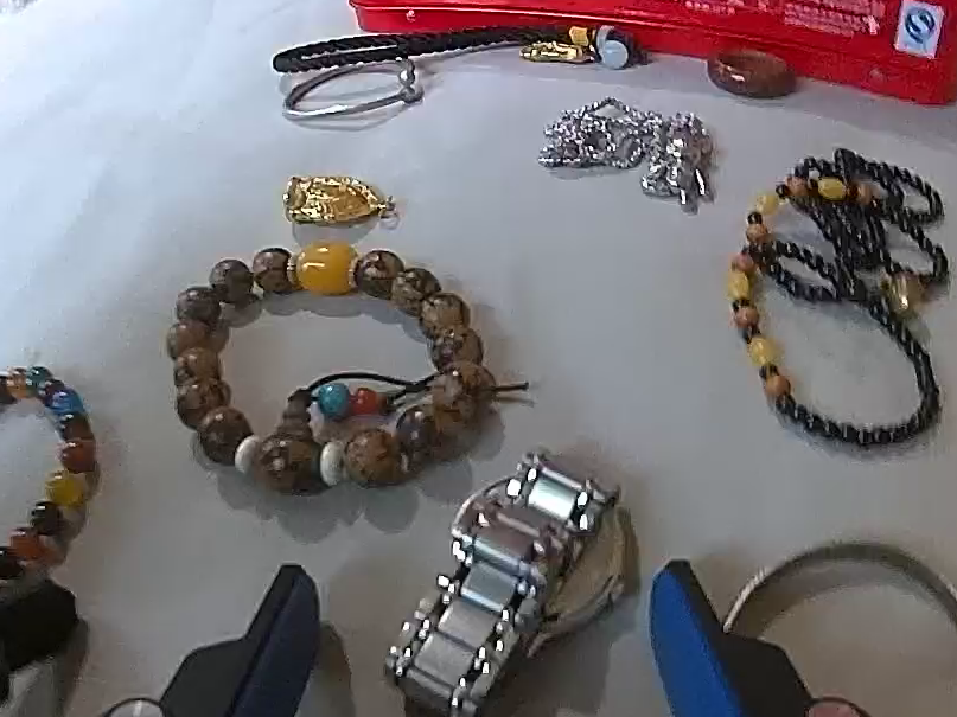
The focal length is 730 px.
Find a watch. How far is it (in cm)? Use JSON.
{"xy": [543, 538], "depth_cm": 11.4}
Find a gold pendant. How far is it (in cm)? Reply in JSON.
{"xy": [313, 202], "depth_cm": 19.1}
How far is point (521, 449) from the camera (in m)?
0.14
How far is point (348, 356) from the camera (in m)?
0.16
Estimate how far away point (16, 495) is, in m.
0.15
